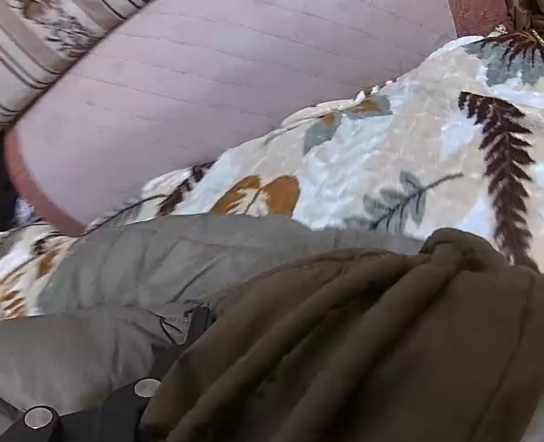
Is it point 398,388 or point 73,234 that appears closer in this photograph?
point 398,388

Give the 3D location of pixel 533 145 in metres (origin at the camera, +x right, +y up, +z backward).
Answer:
(0.235, 0.067, -0.257)

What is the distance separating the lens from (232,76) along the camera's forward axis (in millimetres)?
391

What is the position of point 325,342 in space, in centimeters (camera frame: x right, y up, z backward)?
(1.1, -2.5, -7.3)

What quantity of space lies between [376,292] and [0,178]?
0.778 metres

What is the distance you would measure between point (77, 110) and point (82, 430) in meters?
0.475

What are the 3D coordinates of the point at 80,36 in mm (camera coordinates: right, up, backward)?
(-247, 246, -384)

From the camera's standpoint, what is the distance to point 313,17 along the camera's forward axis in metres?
0.348

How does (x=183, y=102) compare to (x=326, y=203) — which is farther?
(x=183, y=102)

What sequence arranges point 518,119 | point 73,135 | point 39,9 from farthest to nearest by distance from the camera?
point 73,135 → point 39,9 → point 518,119

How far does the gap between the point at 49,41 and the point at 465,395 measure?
536 millimetres

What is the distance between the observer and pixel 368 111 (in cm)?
38.5

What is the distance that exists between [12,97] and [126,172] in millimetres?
225

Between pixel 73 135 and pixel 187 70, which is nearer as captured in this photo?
pixel 187 70

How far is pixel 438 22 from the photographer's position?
340mm

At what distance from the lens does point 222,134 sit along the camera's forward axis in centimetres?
44.7

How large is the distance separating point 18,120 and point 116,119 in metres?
0.219

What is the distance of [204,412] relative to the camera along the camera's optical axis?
0.205 feet

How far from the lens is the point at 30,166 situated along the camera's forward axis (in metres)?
0.476

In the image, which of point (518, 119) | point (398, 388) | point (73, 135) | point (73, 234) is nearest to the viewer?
point (398, 388)

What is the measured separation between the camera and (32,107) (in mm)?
454

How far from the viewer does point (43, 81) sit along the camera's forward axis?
419 mm

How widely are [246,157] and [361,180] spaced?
16.0 cm
